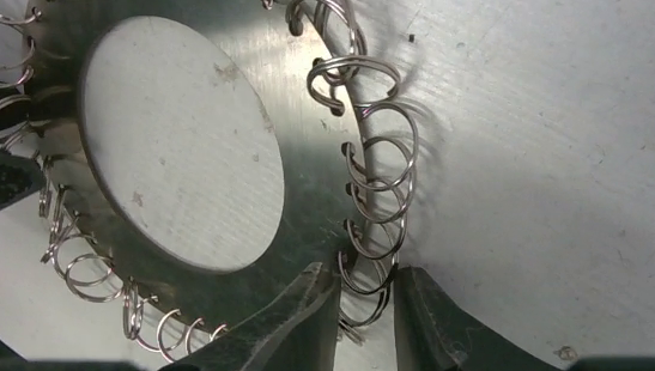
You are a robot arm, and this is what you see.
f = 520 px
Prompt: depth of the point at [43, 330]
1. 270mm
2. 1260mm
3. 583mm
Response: 1. 270mm

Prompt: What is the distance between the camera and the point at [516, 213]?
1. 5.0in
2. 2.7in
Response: 1. 5.0in

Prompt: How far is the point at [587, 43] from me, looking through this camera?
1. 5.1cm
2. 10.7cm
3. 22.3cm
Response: 2. 10.7cm

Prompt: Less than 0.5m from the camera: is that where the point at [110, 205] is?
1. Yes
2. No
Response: 1. Yes

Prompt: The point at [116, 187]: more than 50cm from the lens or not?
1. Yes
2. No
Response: 2. No

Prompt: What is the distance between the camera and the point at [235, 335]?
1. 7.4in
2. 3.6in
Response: 2. 3.6in

